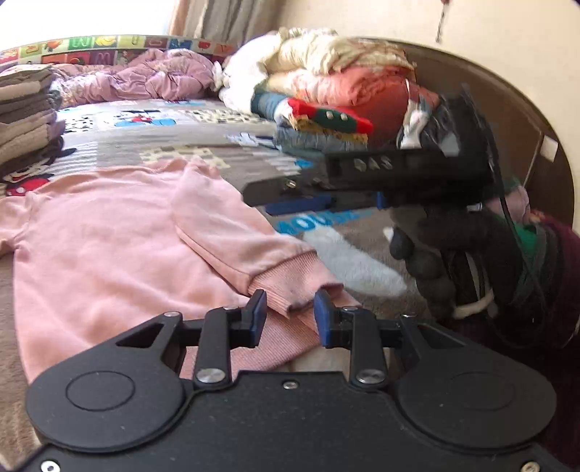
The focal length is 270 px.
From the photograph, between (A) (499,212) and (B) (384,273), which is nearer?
(A) (499,212)

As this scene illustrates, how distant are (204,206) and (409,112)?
0.78 meters

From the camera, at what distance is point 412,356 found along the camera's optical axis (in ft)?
0.23

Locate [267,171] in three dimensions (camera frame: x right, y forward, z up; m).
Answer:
(-0.041, 0.458, 0.108)

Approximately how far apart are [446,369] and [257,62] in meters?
1.16

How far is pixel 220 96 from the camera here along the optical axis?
1.29 meters

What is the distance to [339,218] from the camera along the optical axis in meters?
0.35

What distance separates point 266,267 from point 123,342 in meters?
0.14

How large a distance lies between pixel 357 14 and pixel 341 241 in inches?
65.05

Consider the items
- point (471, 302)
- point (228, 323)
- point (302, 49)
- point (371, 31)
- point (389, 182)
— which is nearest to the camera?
point (228, 323)

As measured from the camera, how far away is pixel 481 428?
3.5 cm

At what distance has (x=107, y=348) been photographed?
0.201ft

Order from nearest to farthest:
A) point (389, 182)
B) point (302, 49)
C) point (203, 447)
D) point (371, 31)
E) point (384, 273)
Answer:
point (203, 447) < point (389, 182) < point (384, 273) < point (302, 49) < point (371, 31)

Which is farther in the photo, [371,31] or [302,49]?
[371,31]

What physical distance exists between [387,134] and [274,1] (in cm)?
173.5

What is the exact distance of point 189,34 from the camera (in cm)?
137.3

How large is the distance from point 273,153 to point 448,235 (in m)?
0.45

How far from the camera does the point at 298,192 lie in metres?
0.19

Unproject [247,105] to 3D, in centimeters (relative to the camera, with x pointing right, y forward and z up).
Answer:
(-17.9, 100.0, 52.0)

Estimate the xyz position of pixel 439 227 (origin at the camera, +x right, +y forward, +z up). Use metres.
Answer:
(0.110, 0.181, 0.005)

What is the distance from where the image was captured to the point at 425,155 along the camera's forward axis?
0.16 metres

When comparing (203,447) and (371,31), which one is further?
(371,31)

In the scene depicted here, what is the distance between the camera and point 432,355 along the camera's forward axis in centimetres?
6.3
